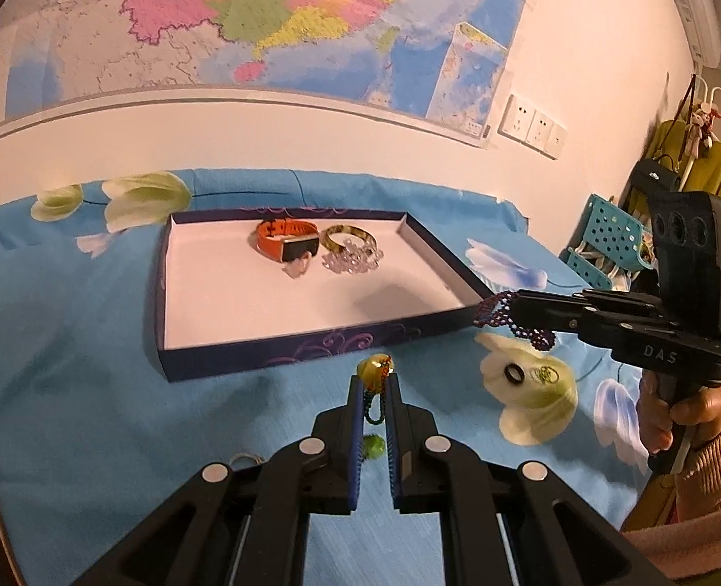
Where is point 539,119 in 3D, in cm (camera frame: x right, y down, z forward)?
(37.7, -37.6, 51.8)

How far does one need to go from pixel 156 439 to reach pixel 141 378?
46mm

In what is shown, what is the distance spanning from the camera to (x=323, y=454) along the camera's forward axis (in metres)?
0.076

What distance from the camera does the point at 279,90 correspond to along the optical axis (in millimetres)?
328

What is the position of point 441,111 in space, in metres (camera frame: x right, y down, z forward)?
(0.128, -0.295, 0.439)

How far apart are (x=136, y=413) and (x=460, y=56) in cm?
58.4

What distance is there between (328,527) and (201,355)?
0.399ft

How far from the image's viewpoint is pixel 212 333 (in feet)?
0.689

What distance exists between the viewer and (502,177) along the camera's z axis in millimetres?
592

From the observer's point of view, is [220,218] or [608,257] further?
[608,257]

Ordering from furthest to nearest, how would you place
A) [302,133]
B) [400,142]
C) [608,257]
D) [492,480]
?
[608,257], [400,142], [302,133], [492,480]

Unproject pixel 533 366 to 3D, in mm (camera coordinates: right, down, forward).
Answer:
(171, 71, 271)

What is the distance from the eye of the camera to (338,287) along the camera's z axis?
0.291 metres

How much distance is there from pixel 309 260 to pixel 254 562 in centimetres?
28.2

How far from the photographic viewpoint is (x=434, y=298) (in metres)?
0.320

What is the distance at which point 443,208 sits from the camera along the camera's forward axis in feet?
1.768

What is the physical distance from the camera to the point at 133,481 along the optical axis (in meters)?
0.113

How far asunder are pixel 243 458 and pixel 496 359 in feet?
0.748

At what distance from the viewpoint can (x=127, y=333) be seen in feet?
0.605

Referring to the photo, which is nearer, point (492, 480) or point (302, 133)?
point (492, 480)

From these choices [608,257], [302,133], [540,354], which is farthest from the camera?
[608,257]

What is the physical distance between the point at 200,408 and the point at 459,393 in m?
0.185

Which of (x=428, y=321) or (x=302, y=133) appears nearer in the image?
(x=428, y=321)
